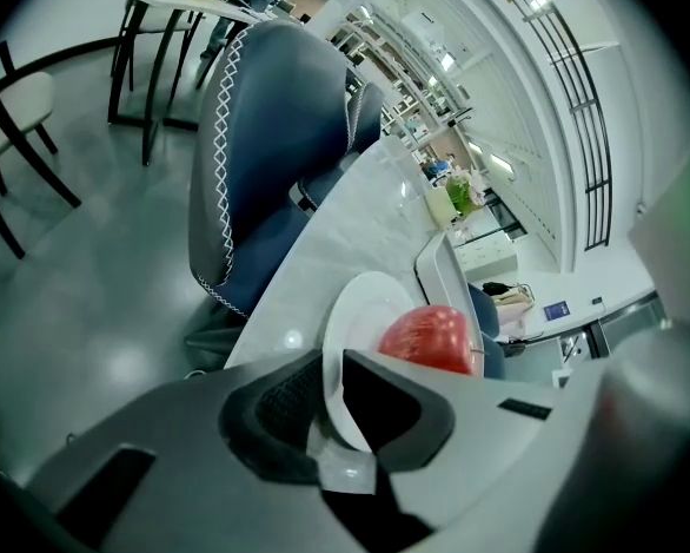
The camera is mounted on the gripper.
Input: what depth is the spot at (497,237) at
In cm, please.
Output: The spot at (497,237) sits about 336.3 cm away.
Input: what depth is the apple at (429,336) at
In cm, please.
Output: The apple at (429,336) sits about 12.3 cm away.
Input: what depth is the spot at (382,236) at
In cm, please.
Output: The spot at (382,236) sits about 22.1 cm away.
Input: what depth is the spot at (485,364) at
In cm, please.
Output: The spot at (485,364) sits about 52.4 cm away.
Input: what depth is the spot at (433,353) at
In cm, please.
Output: The spot at (433,353) sits about 11.8 cm away.
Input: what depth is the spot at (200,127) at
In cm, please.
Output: The spot at (200,127) sits about 8.3 cm away.
